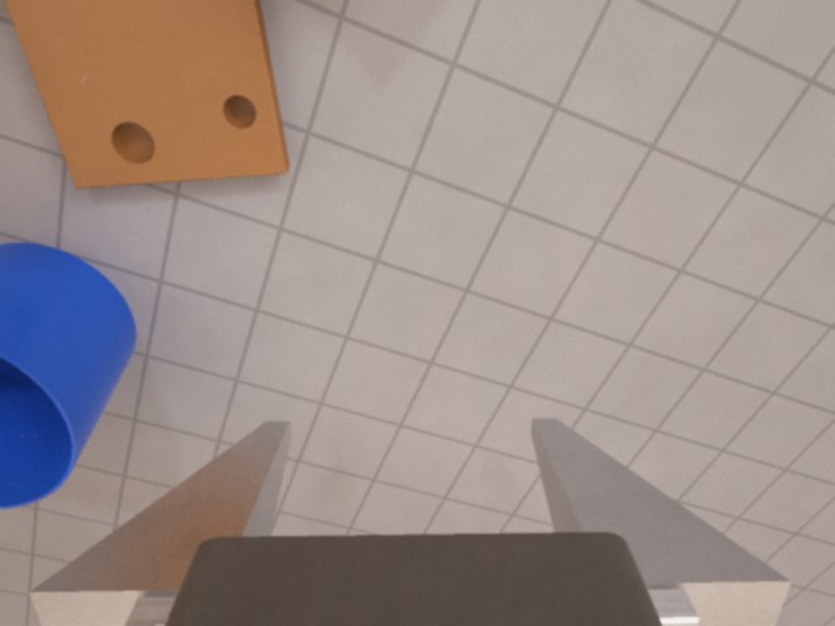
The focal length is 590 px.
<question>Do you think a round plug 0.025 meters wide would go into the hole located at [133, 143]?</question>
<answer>no</answer>
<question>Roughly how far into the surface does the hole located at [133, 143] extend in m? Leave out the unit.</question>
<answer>0.007</answer>
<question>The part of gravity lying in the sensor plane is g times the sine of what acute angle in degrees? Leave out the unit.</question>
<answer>32</answer>
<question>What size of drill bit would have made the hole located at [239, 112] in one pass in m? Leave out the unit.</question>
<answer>0.010</answer>
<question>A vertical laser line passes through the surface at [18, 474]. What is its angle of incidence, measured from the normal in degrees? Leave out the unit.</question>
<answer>86</answer>
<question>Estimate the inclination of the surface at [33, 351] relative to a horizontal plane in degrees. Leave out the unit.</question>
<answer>87</answer>
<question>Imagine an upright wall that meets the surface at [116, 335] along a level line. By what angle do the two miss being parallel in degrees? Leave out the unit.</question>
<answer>4</answer>
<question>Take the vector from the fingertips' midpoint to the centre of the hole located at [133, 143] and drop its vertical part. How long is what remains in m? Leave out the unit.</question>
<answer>0.098</answer>
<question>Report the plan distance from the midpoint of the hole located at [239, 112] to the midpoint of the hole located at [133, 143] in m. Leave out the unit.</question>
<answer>0.035</answer>
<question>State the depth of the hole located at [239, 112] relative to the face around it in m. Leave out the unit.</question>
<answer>0.007</answer>
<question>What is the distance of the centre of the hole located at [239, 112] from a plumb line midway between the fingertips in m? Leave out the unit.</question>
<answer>0.078</answer>
